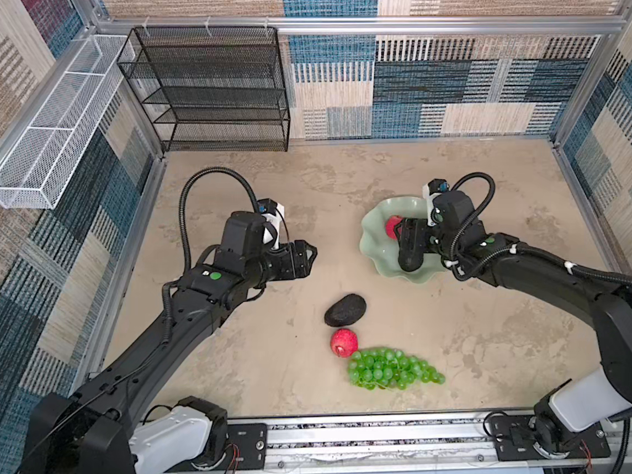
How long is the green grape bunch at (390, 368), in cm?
17.1
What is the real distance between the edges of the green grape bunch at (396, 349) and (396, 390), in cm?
7.2
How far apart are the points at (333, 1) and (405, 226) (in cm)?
52.9
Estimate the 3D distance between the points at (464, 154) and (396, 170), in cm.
21.3
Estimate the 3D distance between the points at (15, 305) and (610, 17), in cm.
135.6
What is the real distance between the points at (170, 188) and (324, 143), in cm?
45.2
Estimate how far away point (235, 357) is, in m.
0.857
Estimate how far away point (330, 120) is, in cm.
121.9
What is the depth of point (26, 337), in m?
0.750
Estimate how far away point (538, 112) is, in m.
1.216
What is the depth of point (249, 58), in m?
1.054
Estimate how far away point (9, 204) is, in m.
0.672
